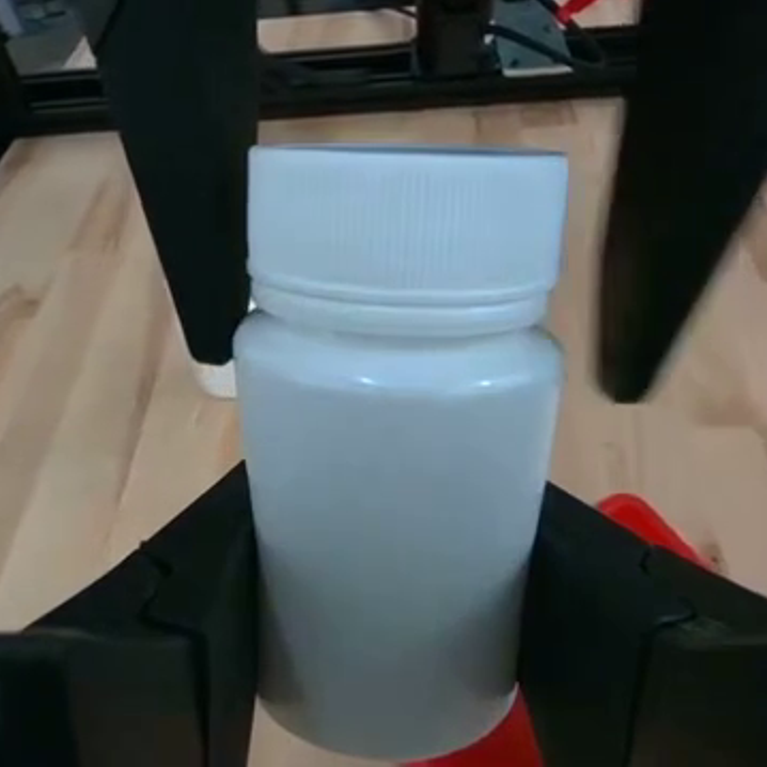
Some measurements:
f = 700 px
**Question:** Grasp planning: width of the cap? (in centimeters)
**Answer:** 1.4 cm

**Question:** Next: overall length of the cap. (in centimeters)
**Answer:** 3.1 cm

